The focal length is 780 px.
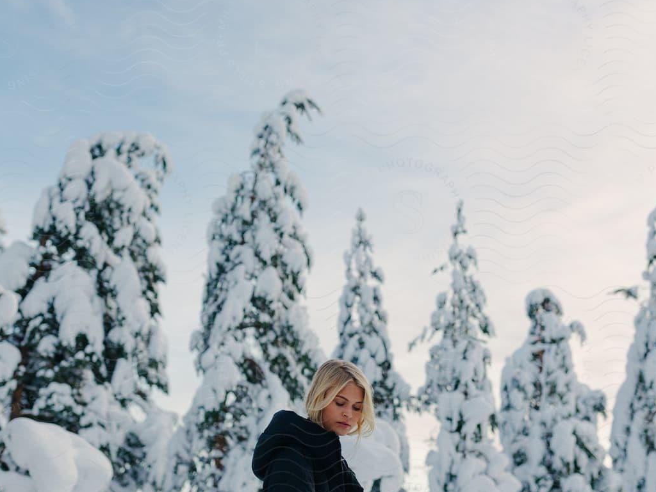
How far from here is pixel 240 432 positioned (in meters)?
13.9

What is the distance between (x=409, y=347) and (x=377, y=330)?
1302 millimetres

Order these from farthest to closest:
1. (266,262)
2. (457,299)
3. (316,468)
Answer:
(457,299) > (266,262) > (316,468)

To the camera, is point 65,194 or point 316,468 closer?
point 316,468

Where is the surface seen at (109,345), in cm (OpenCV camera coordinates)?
(-412, 189, 1477)

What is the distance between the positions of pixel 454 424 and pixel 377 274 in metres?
9.64

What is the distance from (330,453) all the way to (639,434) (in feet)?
52.0

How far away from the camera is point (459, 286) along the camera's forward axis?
65.3ft

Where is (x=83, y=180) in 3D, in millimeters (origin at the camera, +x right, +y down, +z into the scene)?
(-4633, -1236, 15007)

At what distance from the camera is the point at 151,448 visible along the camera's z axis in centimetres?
1558

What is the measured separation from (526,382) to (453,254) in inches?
177

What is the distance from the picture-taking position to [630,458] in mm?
16991

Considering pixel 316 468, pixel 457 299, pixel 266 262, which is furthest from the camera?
pixel 457 299

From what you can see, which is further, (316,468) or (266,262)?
(266,262)

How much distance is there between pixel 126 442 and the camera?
15.9m

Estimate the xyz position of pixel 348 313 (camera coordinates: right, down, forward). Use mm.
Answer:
(648, 2174, 25025)

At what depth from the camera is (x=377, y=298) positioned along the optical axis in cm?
2479

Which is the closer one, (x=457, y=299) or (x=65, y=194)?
(x=65, y=194)

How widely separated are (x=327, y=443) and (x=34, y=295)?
12.2m

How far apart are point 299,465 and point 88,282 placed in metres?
12.2

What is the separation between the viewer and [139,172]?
16.0m

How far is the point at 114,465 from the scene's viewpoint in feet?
50.8

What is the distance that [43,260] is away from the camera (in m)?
14.7
